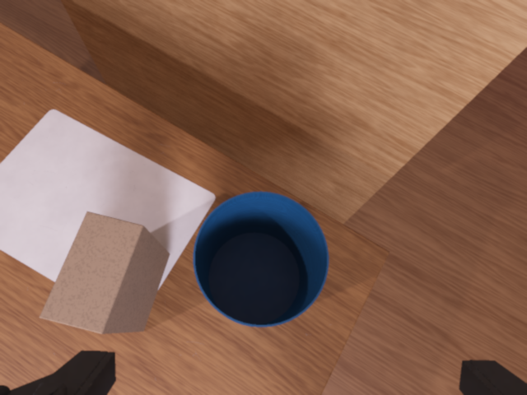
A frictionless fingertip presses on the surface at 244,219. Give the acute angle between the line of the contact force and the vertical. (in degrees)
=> About 90 deg.
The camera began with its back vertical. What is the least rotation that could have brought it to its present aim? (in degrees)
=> About 69 deg.
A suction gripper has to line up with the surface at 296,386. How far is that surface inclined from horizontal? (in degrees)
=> About 0 deg.
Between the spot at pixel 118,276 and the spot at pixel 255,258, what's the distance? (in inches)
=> About 7.9 inches.
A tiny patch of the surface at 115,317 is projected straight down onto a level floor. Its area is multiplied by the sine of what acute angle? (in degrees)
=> About 0 deg.
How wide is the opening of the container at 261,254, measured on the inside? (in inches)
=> About 4.9 inches.
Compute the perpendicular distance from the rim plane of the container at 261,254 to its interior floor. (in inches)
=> About 6.1 inches.
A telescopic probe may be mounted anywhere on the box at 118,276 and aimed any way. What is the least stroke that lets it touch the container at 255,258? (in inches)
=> About 2.2 inches.
